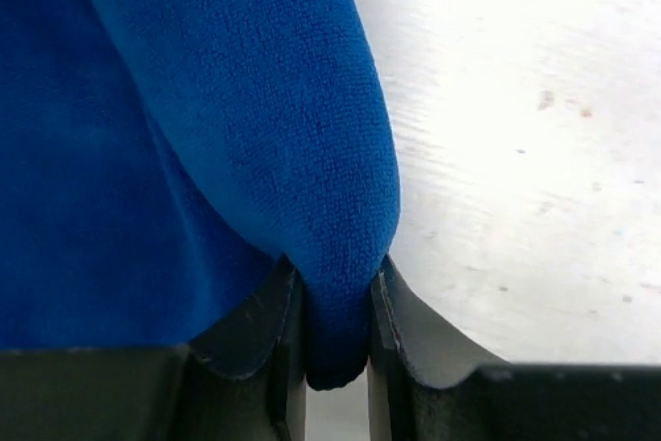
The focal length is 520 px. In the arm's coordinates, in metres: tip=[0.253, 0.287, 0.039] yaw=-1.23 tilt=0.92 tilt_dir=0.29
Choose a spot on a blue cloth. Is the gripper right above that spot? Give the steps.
Blue cloth: at (178, 42)
Where the gripper would land: (338, 262)
Gap right in the image ≈ -0.041 m
Gap up in the image ≈ 0.058 m
Image right, in the arm's axes = (cos(yaw), sin(yaw)) = (cos(-1.23), sin(-1.23)) = (0.334, -0.942)
Image up, in the arm's axes = (-sin(yaw), cos(yaw)) = (0.942, 0.334)
Move = gap right × image right + gap up × image up = -0.041 × (0.334, -0.942) + 0.058 × (0.942, 0.334) = (0.041, 0.058) m
Goal = tip + move = (0.253, 0.287) + (0.041, 0.058) = (0.294, 0.345) m
Length of the move = √(0.041² + 0.058²) = 0.071 m
Lined up (within 0.02 m)? 0.071 ≥ 0.02, so no
